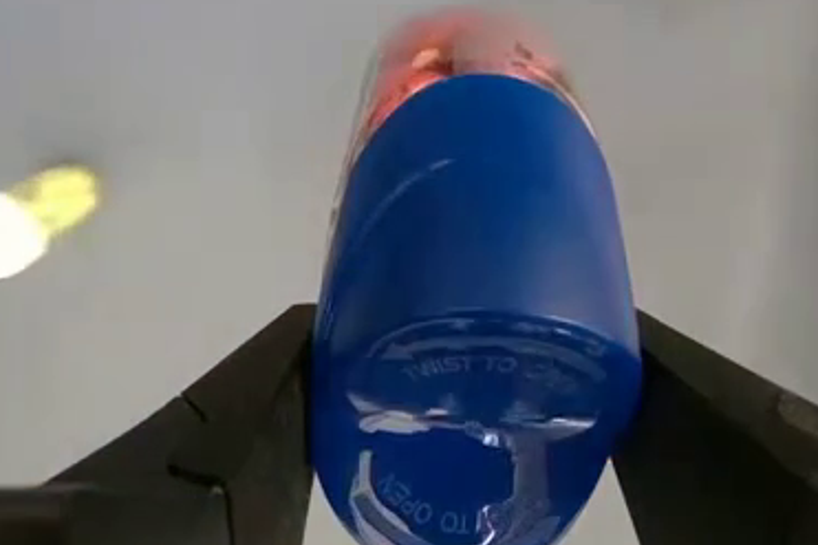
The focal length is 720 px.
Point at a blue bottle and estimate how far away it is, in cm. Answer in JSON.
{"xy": [475, 305], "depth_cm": 7.4}
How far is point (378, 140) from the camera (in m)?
0.097
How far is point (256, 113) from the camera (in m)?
0.274
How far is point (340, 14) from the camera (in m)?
0.265
